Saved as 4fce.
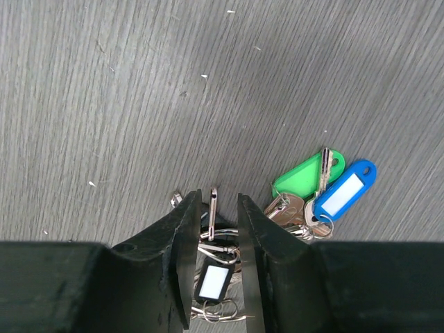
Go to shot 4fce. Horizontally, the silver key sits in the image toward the right.
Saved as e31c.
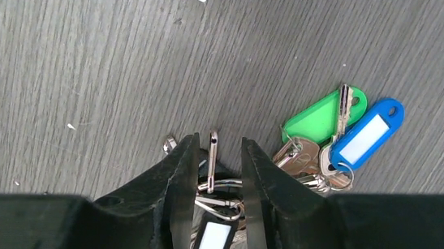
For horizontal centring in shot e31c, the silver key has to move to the left.
